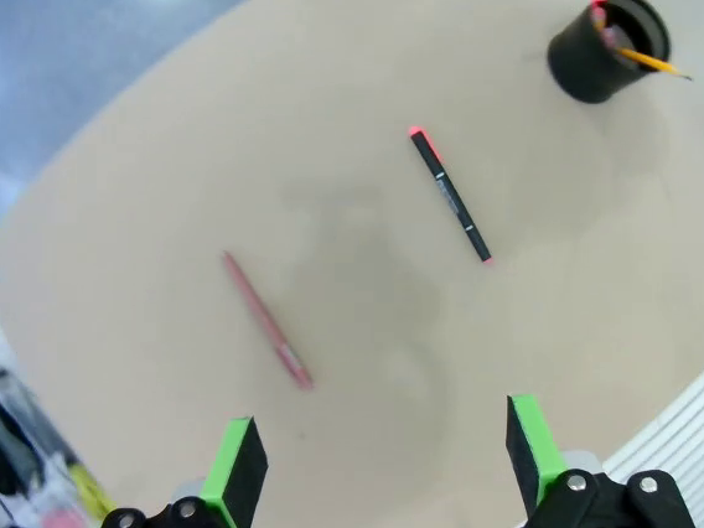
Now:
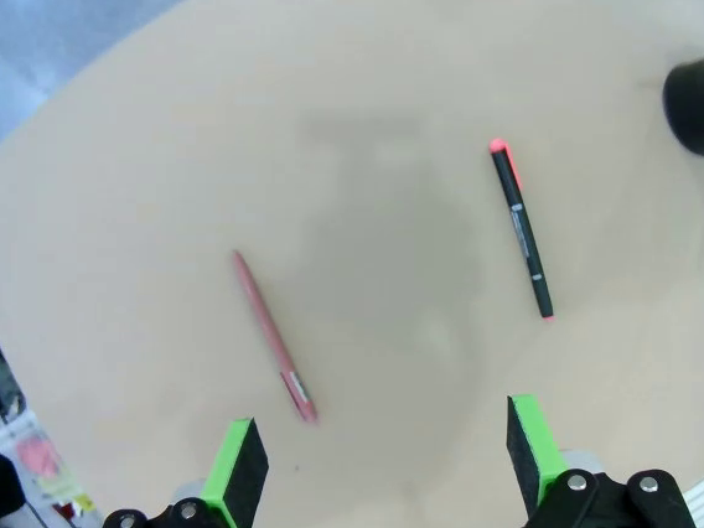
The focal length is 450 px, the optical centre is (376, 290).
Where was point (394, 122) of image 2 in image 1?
[331, 128]
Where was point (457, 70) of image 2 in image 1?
[373, 79]
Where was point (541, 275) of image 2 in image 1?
[472, 226]
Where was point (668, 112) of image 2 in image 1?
[555, 73]
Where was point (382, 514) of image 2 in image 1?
[385, 467]
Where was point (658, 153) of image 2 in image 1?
[553, 109]
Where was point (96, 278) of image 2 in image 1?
[109, 298]
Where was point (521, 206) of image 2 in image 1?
[443, 173]
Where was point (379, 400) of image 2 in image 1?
[361, 357]
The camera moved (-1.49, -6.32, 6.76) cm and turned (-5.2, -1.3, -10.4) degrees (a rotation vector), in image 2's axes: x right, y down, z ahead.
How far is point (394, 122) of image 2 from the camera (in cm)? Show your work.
In image 1: (331, 128)
Lens distortion: too large to triangulate
Depth by eye ≈ 29.7 cm
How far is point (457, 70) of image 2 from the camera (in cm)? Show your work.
In image 1: (373, 79)
Lens distortion: too large to triangulate
Depth by eye ≈ 28.9 cm
